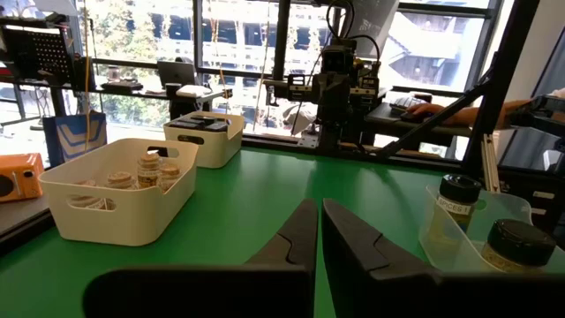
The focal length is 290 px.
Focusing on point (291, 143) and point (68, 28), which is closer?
point (291, 143)

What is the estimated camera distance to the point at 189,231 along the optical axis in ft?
1.319

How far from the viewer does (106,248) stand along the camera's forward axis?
35.4 cm

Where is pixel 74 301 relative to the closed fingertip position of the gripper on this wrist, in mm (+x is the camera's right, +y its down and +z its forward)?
(-217, 118, 169)

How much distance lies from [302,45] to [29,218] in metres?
2.969

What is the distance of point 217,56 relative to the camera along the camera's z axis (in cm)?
326.1

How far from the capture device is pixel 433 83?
3056 mm

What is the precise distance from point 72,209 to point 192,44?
129.33 inches

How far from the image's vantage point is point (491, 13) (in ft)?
9.054

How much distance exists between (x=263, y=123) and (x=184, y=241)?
9.439 feet

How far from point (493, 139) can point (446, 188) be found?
1.421ft

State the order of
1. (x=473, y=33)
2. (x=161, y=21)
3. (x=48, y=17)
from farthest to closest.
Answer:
(x=161, y=21)
(x=473, y=33)
(x=48, y=17)

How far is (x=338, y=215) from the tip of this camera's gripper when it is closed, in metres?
0.023

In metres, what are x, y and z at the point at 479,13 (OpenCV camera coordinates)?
(1.921, -1.466, 2.789)

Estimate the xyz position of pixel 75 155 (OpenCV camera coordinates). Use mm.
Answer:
(-1870, -65, 2526)

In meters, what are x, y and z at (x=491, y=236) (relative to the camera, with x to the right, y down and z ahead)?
(0.194, 0.070, 0.267)

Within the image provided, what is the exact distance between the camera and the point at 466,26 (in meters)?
2.840

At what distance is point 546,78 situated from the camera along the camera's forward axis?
2.369 m

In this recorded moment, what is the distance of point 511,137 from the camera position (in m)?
2.724

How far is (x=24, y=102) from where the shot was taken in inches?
125.82

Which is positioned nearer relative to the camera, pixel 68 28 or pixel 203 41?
pixel 68 28

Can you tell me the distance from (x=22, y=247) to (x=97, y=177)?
0.122m

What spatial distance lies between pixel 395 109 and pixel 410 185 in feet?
1.956

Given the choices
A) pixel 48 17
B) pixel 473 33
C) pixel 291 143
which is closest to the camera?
pixel 291 143

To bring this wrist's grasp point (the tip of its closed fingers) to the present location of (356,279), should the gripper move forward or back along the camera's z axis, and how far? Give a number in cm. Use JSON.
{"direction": "back", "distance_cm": 4.5}

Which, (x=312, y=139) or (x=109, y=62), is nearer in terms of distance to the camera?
(x=312, y=139)

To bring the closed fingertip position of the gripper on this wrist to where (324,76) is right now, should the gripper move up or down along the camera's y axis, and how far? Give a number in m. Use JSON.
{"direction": "up", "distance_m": 0.191}
